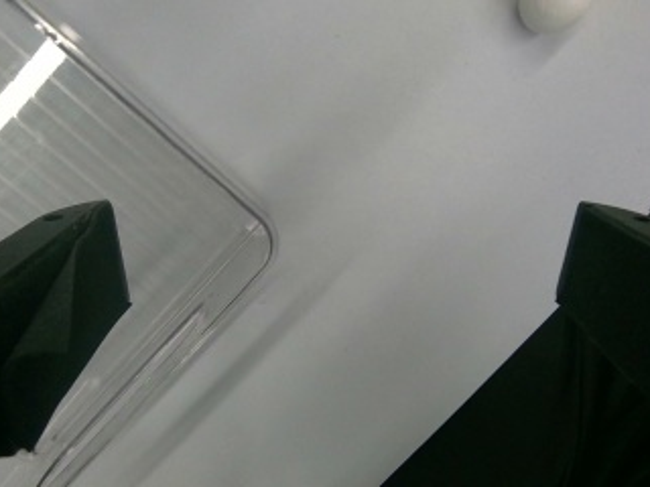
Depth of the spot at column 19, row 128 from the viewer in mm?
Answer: The distance between the camera and the spot at column 19, row 128 comes out to 166 millimetres.
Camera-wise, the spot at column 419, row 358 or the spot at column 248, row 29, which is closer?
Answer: Of the spot at column 419, row 358 and the spot at column 248, row 29, the shallower in depth is the spot at column 248, row 29.
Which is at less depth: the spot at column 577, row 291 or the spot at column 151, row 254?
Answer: The nearer to the camera, of the spot at column 577, row 291 and the spot at column 151, row 254, is the spot at column 577, row 291.
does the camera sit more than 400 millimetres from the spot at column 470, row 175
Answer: no
